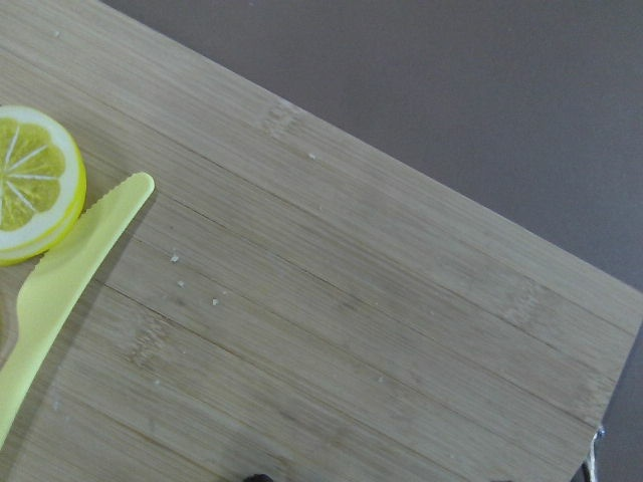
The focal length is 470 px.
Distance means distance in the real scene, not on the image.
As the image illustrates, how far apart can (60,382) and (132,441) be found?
39mm

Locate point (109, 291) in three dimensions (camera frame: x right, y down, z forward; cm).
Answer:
(-9.2, 2.1, 20.3)

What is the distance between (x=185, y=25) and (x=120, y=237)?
0.105 metres

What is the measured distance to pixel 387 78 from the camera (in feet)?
0.743

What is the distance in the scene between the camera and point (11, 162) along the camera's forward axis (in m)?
0.190

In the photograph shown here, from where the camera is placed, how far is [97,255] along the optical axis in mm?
200

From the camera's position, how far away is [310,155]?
8.58 inches

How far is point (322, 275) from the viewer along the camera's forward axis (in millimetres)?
211

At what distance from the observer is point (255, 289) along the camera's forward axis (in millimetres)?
208

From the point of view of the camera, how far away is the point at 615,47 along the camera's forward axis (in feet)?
0.782

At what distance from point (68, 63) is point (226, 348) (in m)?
0.149

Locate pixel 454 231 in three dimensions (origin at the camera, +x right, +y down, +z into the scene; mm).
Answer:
(62, -6, 219)

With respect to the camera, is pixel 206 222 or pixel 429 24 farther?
pixel 429 24

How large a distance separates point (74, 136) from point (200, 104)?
0.189ft

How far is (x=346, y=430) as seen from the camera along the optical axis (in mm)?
203

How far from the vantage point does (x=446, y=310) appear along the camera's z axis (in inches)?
8.40

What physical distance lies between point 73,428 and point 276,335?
0.092 m

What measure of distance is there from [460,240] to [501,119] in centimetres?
6.4

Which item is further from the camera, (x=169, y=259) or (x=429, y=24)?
(x=429, y=24)

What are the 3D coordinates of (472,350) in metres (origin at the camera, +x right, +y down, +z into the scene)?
(0.068, 0.049, 0.212)
